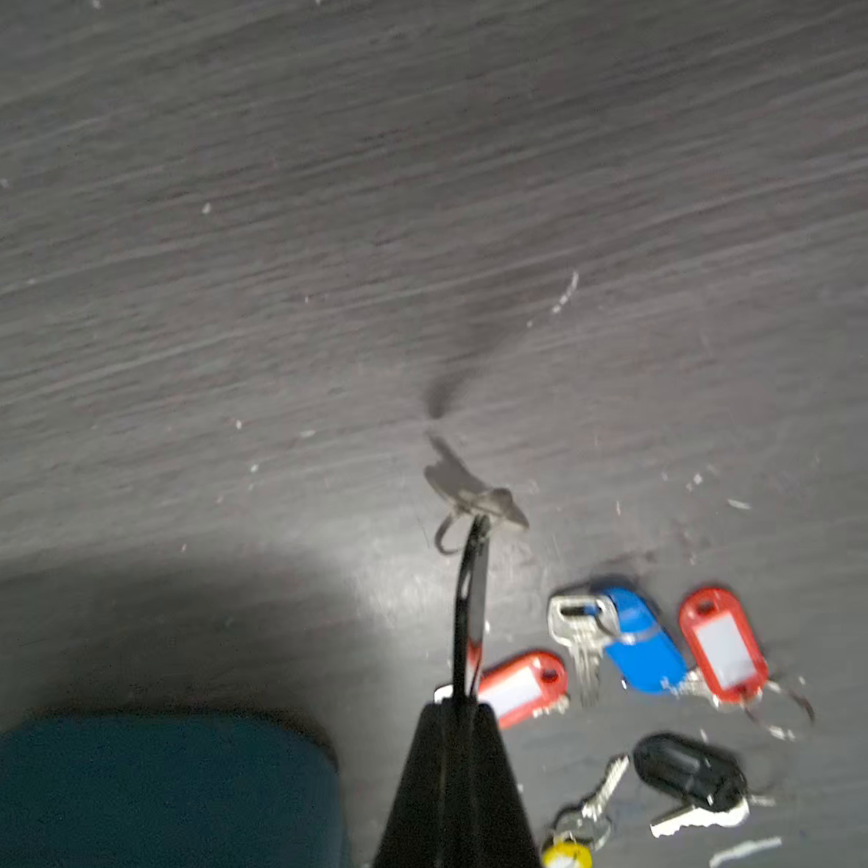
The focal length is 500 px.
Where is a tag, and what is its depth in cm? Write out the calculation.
Location: (716, 630)
Opposite edges: (694, 658), (752, 633)
Apparent span = √((752 - 694)² + (658 - 633)²) = 63 px
Real span ≈ 2.2 cm
Distance from the camera = focal length × real span / apparent span = 500 × 2.2 / 63 = 17.5 cm
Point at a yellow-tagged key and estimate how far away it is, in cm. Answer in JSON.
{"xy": [564, 854], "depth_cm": 21.8}
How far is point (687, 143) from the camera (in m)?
0.132
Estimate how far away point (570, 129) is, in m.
0.131
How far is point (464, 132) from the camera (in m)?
0.132
